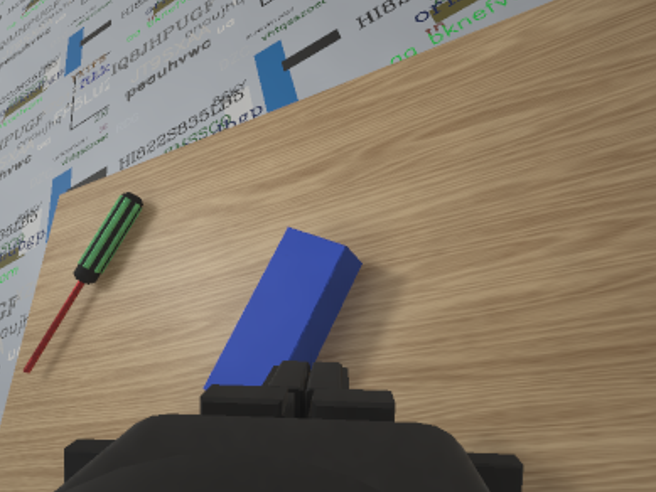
Tell me if the block at (289, 309) is beyond 15 inches from the camera. -> No
What distance separates the screwdriver at (95, 258) from the camera? Use inches. -> 11.1 inches
Along the viewing direction, how far away is the spot at (59, 401)? Use inches. -> 10.2 inches
Depth difference? the spot at (410, 14) vs. the spot at (584, 42). Use inches. -> 2.4 inches
Given the spot at (591, 120) and the spot at (324, 32), return the one farther from the camera. -> The spot at (324, 32)
How far does the screwdriver at (95, 258) sit from the block at (289, 309)? Use inches. -> 6.7 inches
Camera distance of the spot at (478, 390)? Use inches. -> 6.3 inches
